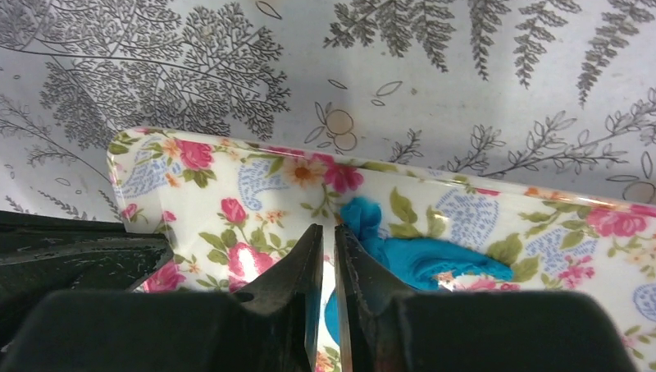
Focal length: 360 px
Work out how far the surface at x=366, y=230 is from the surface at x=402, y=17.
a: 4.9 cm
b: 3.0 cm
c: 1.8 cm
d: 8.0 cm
d

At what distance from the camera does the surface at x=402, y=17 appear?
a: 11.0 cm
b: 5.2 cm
a

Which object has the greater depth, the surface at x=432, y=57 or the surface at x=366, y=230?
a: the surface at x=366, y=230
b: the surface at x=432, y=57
a

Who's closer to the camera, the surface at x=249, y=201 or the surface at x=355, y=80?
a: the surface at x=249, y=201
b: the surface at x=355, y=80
b

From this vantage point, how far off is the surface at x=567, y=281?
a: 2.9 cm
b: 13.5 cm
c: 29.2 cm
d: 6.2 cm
b

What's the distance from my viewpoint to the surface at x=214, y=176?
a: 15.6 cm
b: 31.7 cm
a

